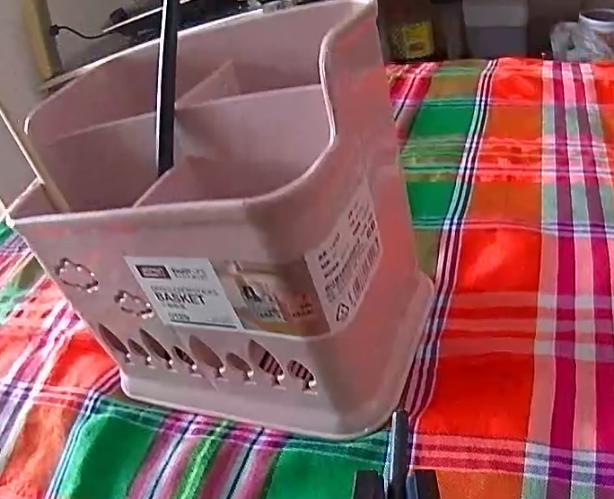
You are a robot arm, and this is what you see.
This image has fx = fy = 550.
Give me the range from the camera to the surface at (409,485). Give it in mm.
approx. 105 millimeters
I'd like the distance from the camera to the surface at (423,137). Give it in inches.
approx. 15.0 inches
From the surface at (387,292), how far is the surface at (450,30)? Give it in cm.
approx. 130.5 centimeters
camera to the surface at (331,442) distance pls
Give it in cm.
approx. 20.8 centimeters
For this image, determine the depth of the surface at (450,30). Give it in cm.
approx. 132.5 centimeters
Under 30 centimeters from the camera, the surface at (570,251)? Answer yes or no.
yes
